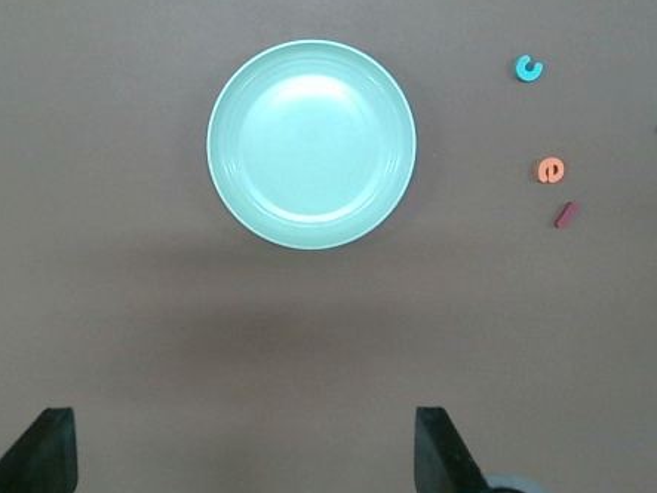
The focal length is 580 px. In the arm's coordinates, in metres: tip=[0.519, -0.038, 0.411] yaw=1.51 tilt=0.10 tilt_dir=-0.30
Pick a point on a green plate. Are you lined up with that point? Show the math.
Green plate: pixel (310, 143)
Spot straight below the gripper: (283, 188)
Gap right in the image ≈ 0.026 m
Gap up in the image ≈ 0.043 m
Image right, in the arm's axes = (cos(yaw), sin(yaw)) = (cos(1.51), sin(1.51)) = (0.061, 0.998)
Image up, in the arm's axes = (-sin(yaw), cos(yaw)) = (-0.998, 0.061)
Move = gap right · image right + gap up · image up = 0.026 · (0.061, 0.998) + 0.043 · (-0.998, 0.061) = (-0.041, 0.029) m
Goal = tip + move = (0.519, -0.038) + (-0.041, 0.029) = (0.478, -0.009) m
Distance to move = √((-0.041)² + 0.029²) = 0.050 m
Lined up (within 0.02 m)? 0.050 ≥ 0.02, so no
